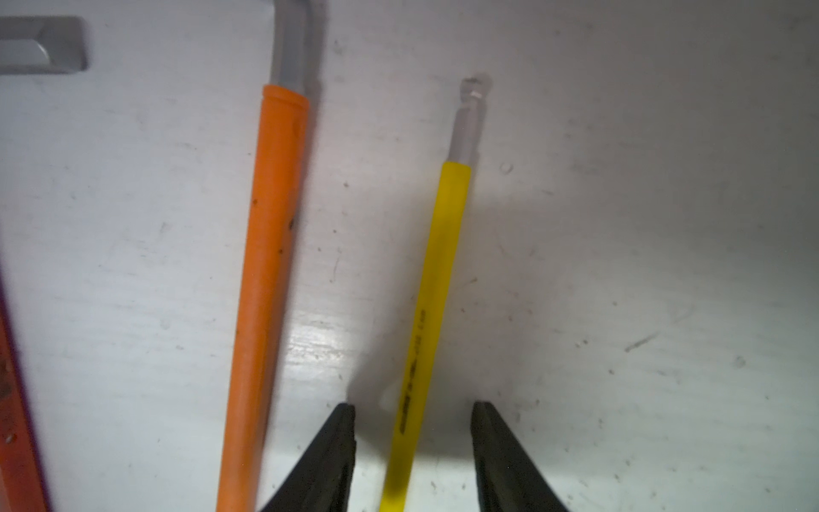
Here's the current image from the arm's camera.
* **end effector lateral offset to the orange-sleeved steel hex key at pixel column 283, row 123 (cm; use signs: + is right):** -3.1
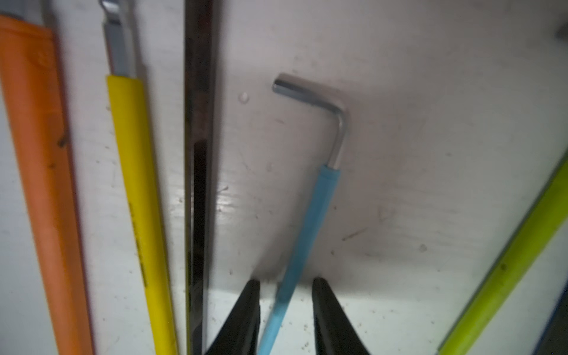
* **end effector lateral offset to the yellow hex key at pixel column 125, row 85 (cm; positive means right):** -4.7
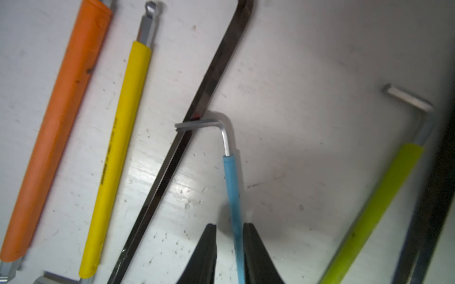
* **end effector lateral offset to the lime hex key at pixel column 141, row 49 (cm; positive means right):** -4.4
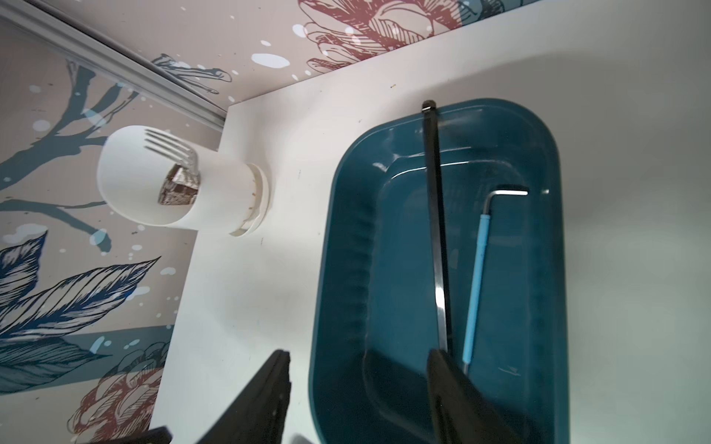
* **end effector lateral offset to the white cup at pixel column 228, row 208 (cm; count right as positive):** -17.6
